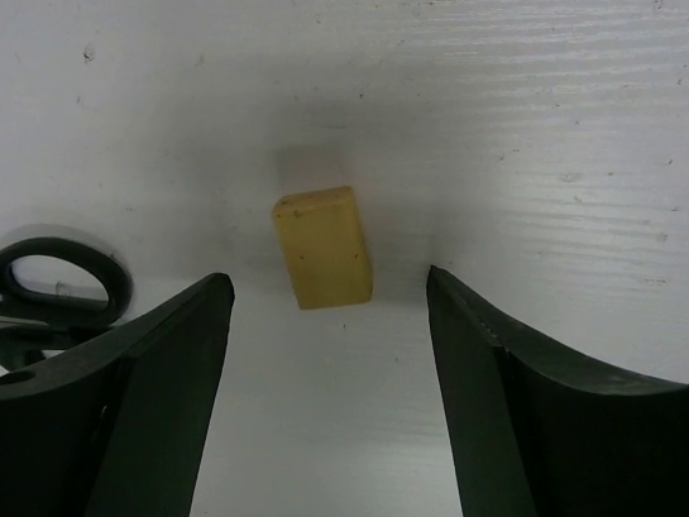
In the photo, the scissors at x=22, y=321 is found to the left of the gripper.
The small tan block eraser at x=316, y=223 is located 2.2 cm from the end effector's fingertips.
